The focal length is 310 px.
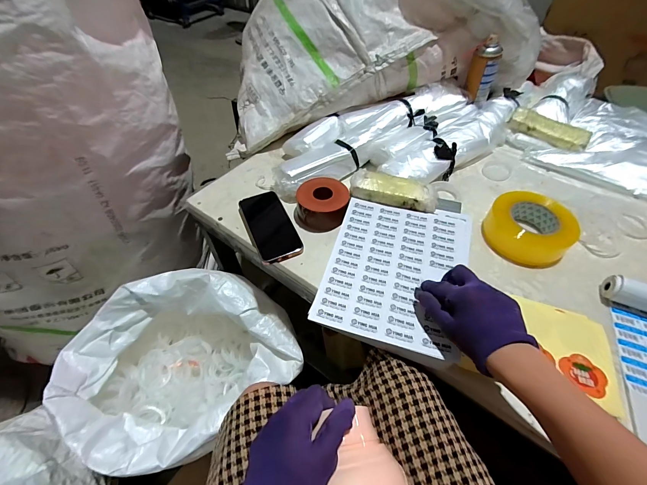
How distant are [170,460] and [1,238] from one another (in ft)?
1.61

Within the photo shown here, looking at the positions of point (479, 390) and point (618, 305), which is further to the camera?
point (618, 305)

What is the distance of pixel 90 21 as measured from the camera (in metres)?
0.50

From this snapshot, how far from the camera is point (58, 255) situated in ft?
2.08

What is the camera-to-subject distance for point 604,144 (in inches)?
26.99

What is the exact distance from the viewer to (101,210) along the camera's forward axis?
2.067 feet

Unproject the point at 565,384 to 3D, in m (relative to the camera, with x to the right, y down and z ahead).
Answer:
(0.236, 0.139, 0.298)

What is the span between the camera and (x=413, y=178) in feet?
1.97

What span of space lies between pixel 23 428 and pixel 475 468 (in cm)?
98.1

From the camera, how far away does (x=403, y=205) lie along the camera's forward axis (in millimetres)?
559

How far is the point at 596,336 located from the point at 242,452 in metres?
0.51

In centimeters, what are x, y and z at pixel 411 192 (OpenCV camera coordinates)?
(15.9, -9.0, 55.1)

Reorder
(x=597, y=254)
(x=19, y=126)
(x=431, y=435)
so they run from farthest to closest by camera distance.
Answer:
1. (x=597, y=254)
2. (x=19, y=126)
3. (x=431, y=435)

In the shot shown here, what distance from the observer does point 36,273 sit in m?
0.64

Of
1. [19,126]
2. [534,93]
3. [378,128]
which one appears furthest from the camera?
[534,93]

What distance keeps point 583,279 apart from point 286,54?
2.532 ft

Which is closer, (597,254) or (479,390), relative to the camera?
(479,390)

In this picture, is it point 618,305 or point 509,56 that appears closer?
point 618,305

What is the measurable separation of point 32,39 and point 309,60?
1.660 ft

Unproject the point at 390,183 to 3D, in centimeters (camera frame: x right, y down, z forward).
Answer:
(12.5, -11.0, 56.9)

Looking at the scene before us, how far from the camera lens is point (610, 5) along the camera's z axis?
1.53m

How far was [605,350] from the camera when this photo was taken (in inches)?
16.66

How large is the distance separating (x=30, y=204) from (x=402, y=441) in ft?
2.29
